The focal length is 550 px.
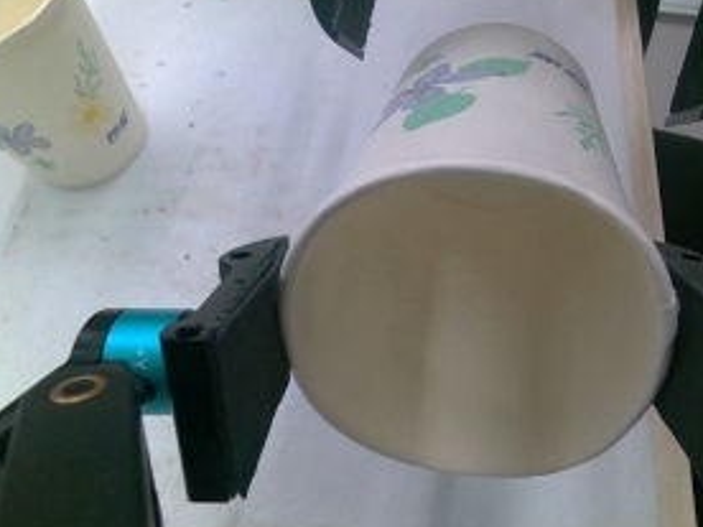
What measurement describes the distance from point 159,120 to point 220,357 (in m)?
0.23

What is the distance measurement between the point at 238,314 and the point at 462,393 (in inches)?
1.74

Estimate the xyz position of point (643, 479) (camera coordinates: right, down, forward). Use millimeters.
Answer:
(98, 73, 175)

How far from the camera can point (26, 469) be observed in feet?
0.19

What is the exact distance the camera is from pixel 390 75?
265 mm

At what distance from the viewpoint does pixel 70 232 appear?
250 millimetres

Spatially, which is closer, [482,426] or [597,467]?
[482,426]

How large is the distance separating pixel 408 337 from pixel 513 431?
0.97 inches

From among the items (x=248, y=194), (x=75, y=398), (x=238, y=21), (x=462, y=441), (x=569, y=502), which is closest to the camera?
(x=75, y=398)

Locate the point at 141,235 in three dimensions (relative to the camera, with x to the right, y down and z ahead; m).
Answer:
(-0.088, -0.012, 0.244)

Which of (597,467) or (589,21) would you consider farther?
(589,21)

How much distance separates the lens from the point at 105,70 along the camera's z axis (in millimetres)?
228

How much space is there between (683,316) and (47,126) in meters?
0.22

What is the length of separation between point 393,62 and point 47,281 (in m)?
0.18

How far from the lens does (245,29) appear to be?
291 mm

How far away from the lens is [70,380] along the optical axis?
74 millimetres

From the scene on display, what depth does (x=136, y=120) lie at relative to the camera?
10.07 inches

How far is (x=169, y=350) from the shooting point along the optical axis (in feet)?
0.24

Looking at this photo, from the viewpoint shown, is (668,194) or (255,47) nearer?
(255,47)

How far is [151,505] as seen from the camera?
0.06m

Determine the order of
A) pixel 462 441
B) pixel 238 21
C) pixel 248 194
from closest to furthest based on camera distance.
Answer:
pixel 462 441
pixel 248 194
pixel 238 21

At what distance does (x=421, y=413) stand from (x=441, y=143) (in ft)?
0.16

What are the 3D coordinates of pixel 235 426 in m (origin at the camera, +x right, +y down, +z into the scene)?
(-0.016, 0.022, 0.077)
